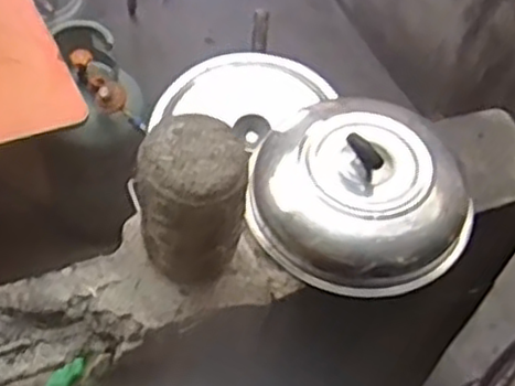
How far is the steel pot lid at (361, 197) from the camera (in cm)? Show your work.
Edge pixels: (248, 199), (471, 199)
Physical span ≈ 25.3 cm
Apparent span = 471 − 248 = 223 px
Focal length ≈ 770 px
Depth = focal length × physical span / apparent span = 770 × 25.3 / 223 = 87.4 cm
